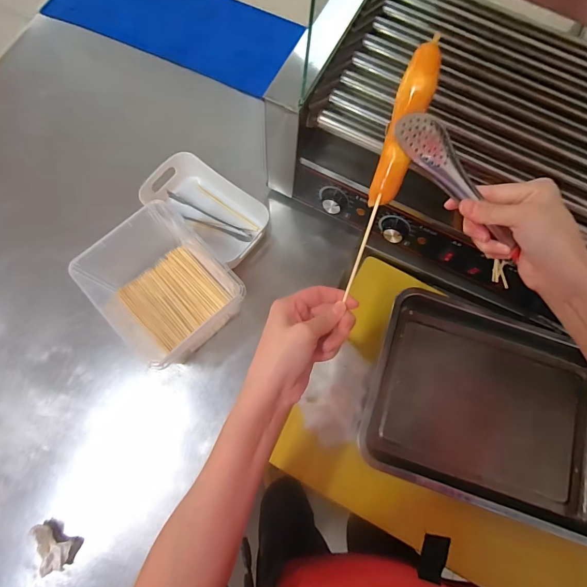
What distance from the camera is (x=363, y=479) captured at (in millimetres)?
552

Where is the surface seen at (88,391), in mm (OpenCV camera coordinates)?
(-317, 152, 555)

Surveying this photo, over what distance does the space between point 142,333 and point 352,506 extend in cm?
41.5

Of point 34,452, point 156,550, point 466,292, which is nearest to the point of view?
point 156,550

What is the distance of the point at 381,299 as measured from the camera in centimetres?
65.3

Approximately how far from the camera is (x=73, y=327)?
0.572 metres

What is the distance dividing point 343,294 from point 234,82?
22.51 inches

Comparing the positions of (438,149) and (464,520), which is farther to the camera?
(464,520)

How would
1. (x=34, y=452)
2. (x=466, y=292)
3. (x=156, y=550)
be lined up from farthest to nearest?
(x=466, y=292), (x=34, y=452), (x=156, y=550)

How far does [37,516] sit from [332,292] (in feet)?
1.747

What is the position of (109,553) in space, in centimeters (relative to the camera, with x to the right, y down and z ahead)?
(-25.7, 36.4, 50.4)

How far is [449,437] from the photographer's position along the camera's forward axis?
655 mm

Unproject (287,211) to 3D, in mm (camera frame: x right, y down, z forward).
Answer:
(-11, -148, 662)

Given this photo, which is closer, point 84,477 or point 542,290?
point 542,290

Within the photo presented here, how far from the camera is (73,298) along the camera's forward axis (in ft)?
1.907

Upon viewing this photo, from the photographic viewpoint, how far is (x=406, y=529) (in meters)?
0.531

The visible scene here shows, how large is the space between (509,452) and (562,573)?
16.6 centimetres

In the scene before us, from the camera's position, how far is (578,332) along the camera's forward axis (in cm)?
30.9

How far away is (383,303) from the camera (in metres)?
0.651

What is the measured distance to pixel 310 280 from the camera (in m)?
0.620

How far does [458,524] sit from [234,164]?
698 millimetres

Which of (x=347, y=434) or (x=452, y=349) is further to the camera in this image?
(x=452, y=349)

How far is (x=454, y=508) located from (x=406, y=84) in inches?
22.14
